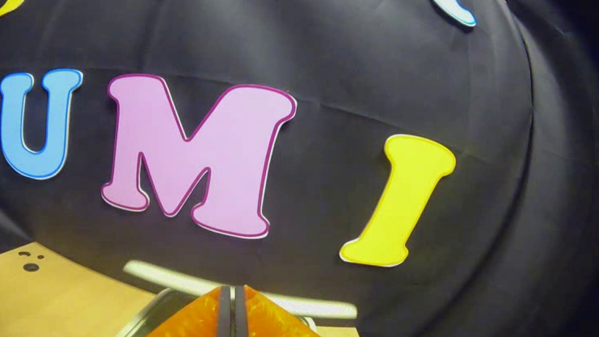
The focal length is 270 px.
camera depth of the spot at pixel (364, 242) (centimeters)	48.0
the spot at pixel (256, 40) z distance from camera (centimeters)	38.9
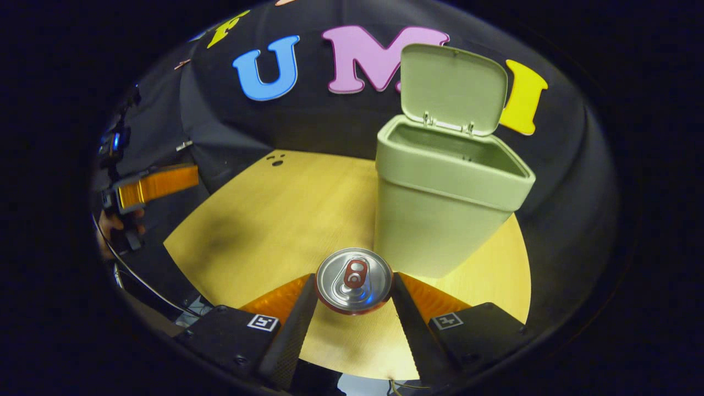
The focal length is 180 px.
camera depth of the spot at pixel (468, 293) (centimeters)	27.7
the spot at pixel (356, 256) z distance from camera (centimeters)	14.1
